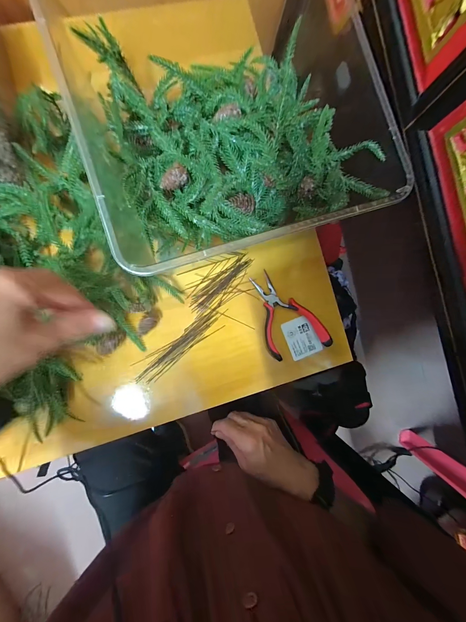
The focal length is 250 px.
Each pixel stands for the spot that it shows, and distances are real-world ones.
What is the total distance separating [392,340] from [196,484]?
0.777 metres

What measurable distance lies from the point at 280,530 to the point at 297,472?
0.088 m

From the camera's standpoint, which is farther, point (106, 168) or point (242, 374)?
point (242, 374)

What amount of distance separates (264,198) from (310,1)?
28.7cm

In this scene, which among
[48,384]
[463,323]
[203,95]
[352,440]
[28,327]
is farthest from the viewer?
[352,440]

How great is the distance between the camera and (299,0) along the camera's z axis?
0.355 m

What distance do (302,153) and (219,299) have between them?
210 mm

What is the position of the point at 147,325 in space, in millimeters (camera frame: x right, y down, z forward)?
(-116, 20, 344)

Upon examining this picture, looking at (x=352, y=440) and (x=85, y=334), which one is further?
(x=352, y=440)

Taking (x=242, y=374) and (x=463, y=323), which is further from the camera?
(x=242, y=374)

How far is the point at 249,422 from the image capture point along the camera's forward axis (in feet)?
1.181

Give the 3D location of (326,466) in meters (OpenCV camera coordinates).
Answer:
(0.133, 0.221, 0.361)

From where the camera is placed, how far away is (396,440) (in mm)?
935

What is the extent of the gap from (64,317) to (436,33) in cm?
38.3

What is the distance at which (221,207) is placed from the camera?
29.0 cm

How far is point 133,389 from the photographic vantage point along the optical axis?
36.1 centimetres

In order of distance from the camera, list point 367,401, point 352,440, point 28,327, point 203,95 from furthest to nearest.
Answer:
point 352,440, point 367,401, point 203,95, point 28,327

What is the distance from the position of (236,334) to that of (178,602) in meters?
0.269

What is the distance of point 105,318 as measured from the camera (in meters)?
0.229

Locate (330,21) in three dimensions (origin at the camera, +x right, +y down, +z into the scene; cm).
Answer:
(12.6, -37.5, 33.0)

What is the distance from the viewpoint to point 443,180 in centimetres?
23.5

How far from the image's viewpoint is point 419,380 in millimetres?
800

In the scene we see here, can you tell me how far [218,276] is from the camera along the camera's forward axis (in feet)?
1.235
